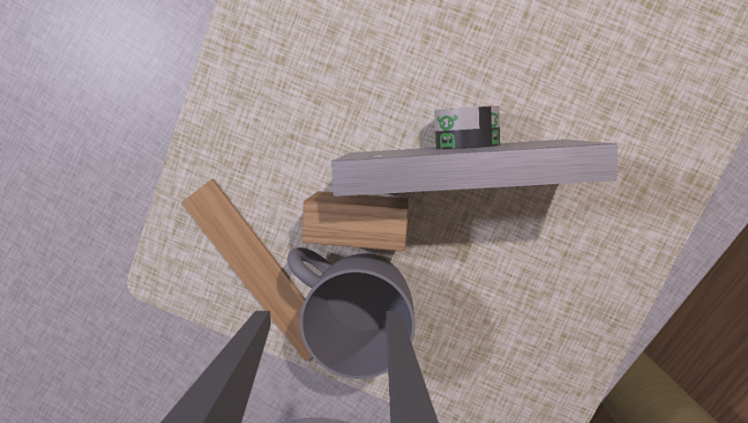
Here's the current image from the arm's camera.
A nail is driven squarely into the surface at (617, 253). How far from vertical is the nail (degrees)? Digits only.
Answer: 0
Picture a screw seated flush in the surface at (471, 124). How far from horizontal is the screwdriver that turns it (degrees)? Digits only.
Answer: 89
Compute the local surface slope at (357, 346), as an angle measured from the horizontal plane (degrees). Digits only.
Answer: 84
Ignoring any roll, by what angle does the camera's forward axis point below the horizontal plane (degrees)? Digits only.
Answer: 80
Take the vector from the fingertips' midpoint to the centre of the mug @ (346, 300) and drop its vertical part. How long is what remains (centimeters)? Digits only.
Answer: 6
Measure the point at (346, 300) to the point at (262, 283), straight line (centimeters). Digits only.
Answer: 7
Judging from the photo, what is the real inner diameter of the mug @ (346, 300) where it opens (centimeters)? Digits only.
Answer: 7
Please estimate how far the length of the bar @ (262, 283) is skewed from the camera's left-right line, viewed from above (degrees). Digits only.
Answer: 54
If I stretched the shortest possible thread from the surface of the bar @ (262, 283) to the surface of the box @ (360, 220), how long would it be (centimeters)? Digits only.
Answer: 4
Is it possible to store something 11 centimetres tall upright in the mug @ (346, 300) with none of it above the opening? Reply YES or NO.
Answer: NO
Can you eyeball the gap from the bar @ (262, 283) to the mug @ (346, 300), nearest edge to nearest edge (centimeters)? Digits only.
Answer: 1
